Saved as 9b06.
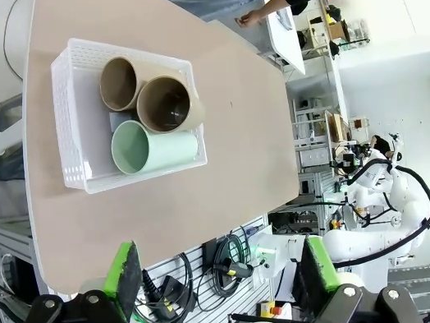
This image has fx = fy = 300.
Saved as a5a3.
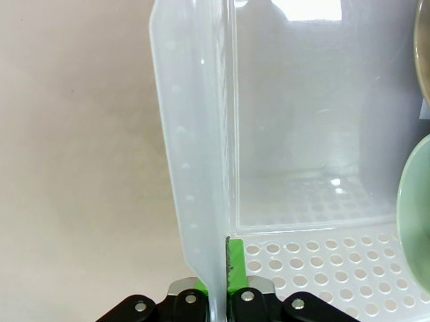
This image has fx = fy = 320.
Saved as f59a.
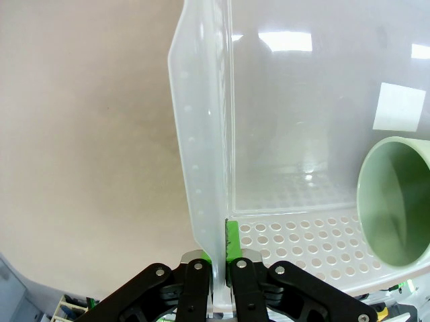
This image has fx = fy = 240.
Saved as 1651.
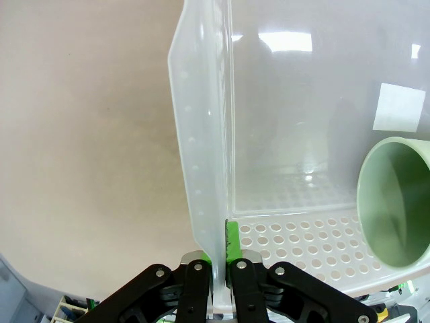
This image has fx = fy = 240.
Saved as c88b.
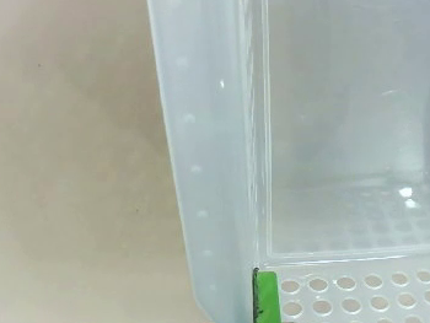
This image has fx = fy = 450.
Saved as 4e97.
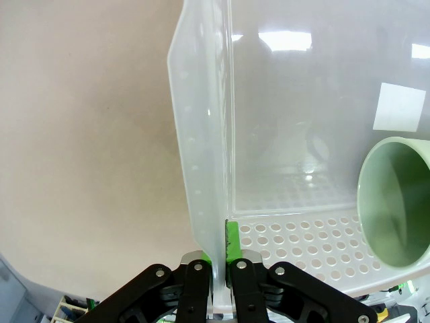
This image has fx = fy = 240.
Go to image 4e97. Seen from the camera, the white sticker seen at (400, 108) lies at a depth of 0.15 m.
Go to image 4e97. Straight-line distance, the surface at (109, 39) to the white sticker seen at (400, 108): 0.22 m.
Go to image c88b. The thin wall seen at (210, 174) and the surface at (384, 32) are 0.11 m apart.
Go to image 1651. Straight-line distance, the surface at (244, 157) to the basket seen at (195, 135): 0.10 m.
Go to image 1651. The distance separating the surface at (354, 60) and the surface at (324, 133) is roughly 0.06 m.
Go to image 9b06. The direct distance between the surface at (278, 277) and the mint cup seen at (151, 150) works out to 1.15 m.
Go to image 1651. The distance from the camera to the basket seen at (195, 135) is 0.08 m.
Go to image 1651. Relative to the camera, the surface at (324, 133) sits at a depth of 0.17 m.
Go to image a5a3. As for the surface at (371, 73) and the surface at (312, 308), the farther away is the surface at (371, 73).
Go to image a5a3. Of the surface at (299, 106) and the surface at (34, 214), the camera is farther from the surface at (34, 214).
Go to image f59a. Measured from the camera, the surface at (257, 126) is 0.17 m away.
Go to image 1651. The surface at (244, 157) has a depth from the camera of 0.18 m.
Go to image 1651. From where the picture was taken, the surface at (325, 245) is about 0.16 m away.
